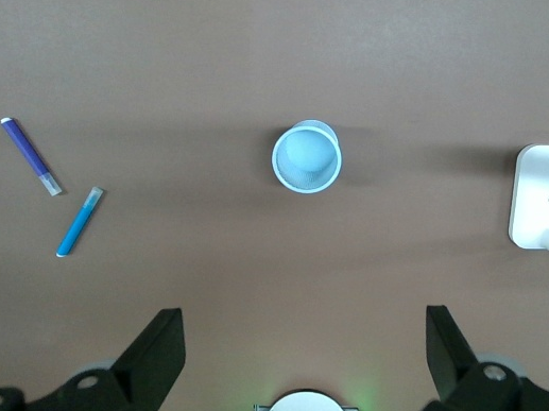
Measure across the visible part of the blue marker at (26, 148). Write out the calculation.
Actual size ~ 13.3 cm
Edge pixels: (5, 118), (58, 194)
Apparent size = sqrt((58 - 5)**2 + (194 - 118)**2) = 93 px
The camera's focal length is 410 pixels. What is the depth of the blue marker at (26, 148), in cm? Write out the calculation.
Depth = focal length * actual size / apparent size = 410 * 13.3 / 93 = 58.6 cm
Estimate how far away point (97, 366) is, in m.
0.716
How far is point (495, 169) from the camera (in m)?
0.638
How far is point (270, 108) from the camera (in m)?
0.615
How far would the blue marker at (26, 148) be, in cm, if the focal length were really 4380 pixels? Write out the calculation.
Depth = focal length * actual size / apparent size = 4380 * 13.3 / 93 = 626.4 cm
